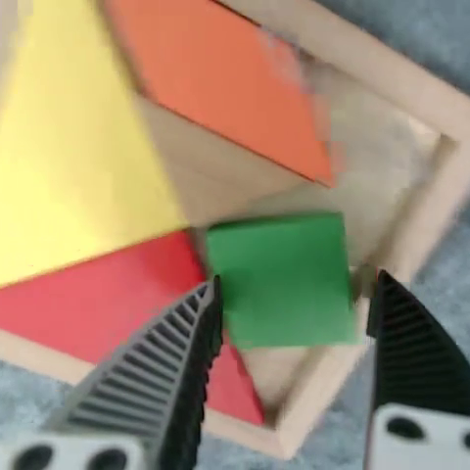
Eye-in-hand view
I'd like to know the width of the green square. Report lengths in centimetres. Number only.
3.5
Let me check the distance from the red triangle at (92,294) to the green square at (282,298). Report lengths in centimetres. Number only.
5.2
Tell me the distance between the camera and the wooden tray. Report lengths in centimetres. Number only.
10.6
